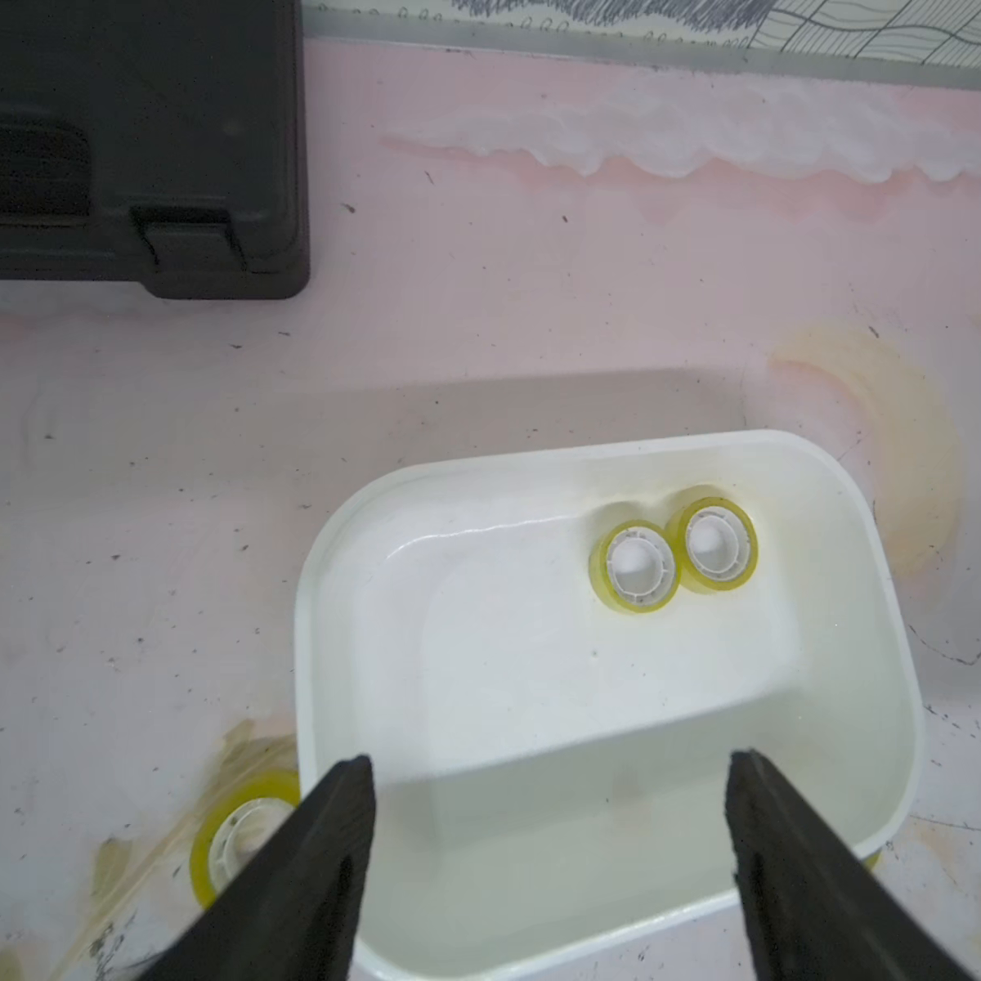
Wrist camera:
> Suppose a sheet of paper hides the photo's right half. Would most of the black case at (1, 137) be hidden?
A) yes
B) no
B
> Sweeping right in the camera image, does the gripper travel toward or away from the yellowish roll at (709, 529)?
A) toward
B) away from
A
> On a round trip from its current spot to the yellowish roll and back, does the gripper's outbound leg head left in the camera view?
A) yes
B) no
B
